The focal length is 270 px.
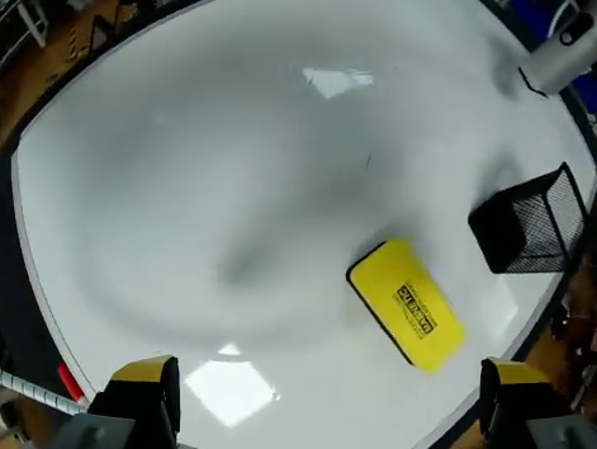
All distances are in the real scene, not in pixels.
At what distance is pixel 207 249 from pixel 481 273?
9.88 inches

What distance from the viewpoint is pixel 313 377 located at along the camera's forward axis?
0.608ft

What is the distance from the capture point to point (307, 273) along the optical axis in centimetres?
20.1

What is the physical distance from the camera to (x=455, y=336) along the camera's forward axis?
176mm

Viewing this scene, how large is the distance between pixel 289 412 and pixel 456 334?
0.500 ft

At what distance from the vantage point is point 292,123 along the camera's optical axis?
223 millimetres

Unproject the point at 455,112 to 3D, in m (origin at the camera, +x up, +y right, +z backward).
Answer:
(0.133, 0.173, -0.247)

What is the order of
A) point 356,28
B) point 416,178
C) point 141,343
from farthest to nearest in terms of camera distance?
point 356,28 > point 416,178 > point 141,343

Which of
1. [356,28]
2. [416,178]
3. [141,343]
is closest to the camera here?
[141,343]

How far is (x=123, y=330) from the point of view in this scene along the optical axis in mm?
177

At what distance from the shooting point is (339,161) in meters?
0.220

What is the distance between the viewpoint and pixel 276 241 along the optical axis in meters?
0.203

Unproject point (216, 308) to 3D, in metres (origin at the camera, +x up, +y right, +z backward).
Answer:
(-0.062, -0.064, -0.189)

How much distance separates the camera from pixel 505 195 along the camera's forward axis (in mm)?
222

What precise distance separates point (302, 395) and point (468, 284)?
181mm

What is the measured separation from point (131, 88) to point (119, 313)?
22.4 centimetres

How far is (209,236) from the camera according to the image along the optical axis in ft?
0.654

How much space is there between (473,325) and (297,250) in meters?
0.185

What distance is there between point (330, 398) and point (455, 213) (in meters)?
0.203

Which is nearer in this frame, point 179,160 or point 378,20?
point 179,160

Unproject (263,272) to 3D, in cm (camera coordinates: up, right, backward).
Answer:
(-3.5, -2.7, -19.8)

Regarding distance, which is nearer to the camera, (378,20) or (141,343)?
(141,343)
